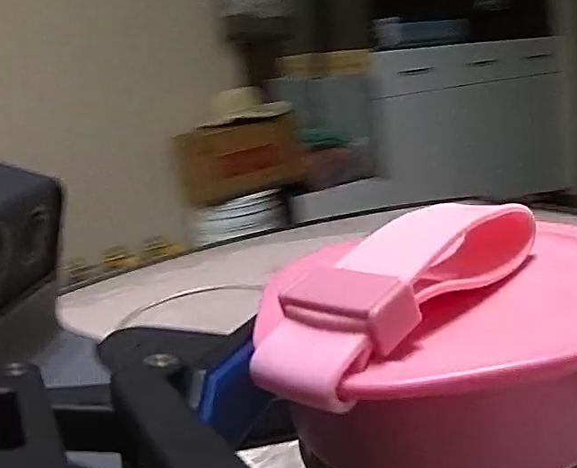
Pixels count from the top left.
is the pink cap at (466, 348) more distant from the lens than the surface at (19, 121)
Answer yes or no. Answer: no
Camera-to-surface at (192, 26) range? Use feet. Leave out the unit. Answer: 7.8
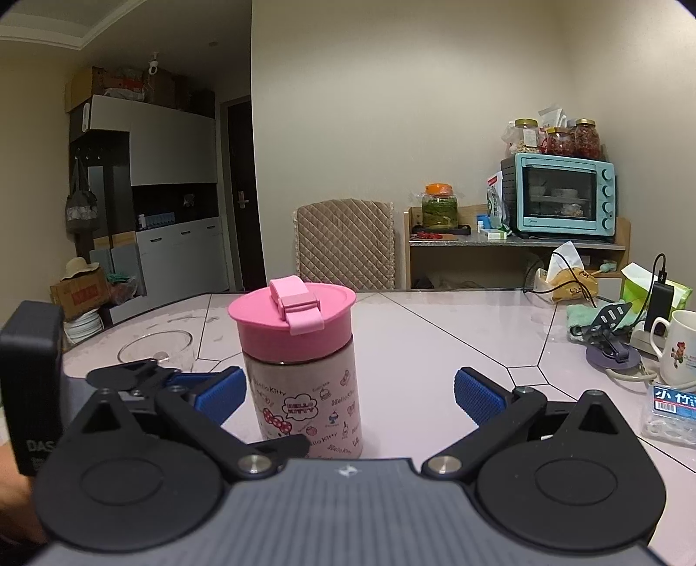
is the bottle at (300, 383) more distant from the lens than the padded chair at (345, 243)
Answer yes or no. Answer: no
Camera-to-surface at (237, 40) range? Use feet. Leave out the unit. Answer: 5.9
